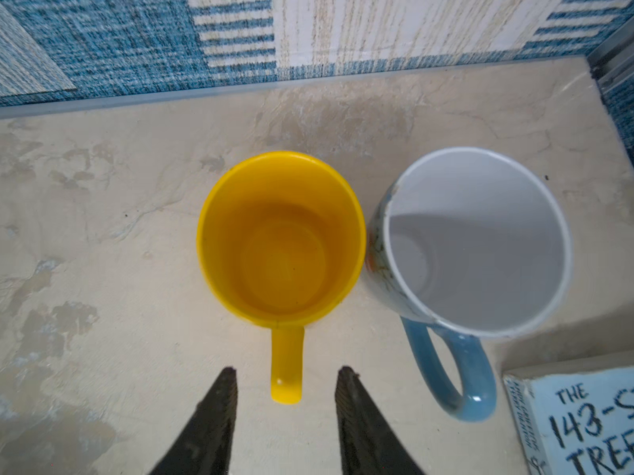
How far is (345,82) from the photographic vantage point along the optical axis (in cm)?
26.6

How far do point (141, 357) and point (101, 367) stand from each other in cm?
3.1

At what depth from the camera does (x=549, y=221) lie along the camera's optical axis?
5.29 inches

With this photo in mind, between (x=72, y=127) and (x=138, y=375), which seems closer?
(x=138, y=375)

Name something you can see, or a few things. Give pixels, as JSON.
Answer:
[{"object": "blue-handled mug", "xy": [479, 246]}]

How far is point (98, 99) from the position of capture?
25.3 centimetres

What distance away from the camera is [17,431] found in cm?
17.4

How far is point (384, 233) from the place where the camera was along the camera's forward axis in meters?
0.125

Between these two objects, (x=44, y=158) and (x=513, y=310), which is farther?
(x=44, y=158)

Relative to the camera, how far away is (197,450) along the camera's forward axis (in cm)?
5.8

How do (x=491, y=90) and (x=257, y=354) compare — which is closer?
(x=257, y=354)

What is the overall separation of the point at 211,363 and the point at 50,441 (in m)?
0.125

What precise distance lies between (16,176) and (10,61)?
0.101 m

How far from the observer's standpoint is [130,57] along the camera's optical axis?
0.234 meters

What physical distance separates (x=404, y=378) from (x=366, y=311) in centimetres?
5.2

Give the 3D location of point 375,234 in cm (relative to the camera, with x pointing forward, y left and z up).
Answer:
(13.4, -2.8, 0.1)

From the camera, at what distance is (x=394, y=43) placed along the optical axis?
0.273m

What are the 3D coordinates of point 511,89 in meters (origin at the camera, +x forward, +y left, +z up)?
(0.280, -0.186, 0.135)
